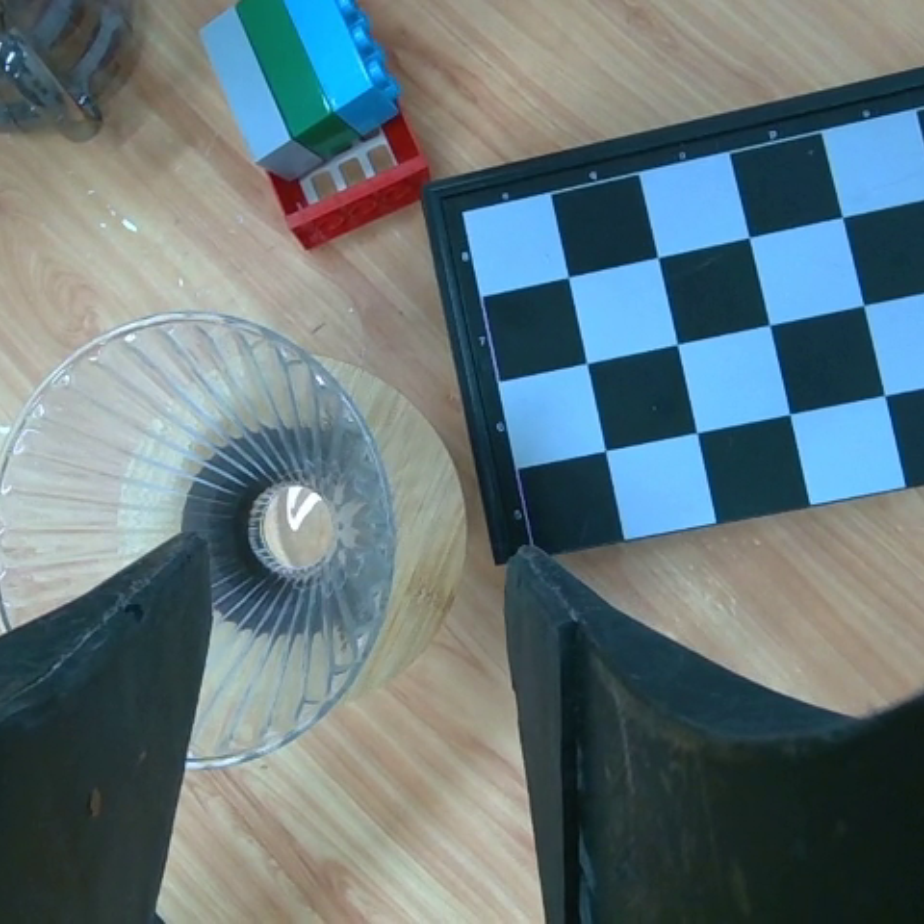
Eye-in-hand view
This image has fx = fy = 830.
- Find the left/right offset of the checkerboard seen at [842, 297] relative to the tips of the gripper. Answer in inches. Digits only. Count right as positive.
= +7.1
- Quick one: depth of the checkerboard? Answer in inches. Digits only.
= 12.5
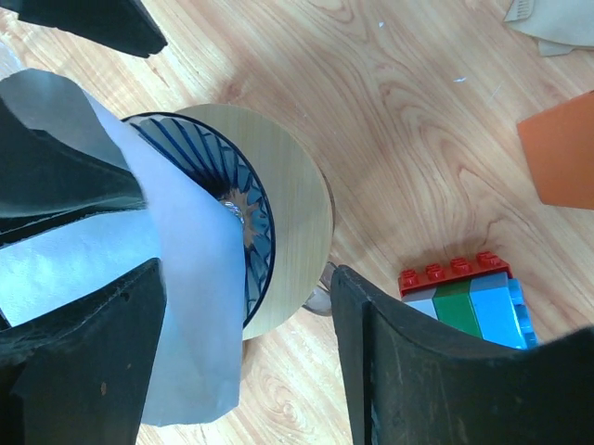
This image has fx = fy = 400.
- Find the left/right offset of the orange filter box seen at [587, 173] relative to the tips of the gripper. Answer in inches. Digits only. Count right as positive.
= +6.0
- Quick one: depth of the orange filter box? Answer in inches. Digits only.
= 7.0
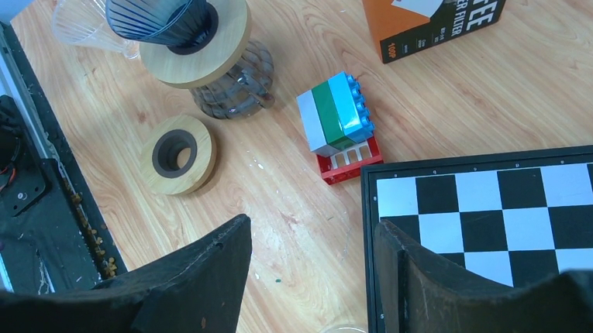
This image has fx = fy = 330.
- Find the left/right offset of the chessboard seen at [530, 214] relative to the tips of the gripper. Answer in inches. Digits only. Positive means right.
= +7.1
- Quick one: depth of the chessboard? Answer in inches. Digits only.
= 11.1
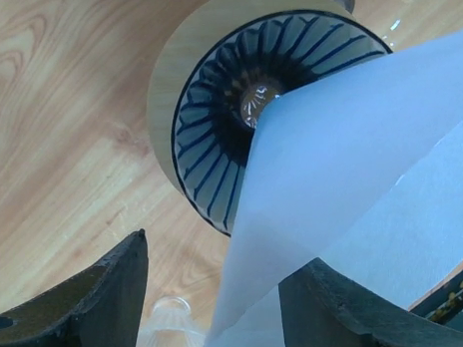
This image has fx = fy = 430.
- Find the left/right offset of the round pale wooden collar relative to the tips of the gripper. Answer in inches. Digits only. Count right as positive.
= +0.7
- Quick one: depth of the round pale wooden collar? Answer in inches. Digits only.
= 7.7
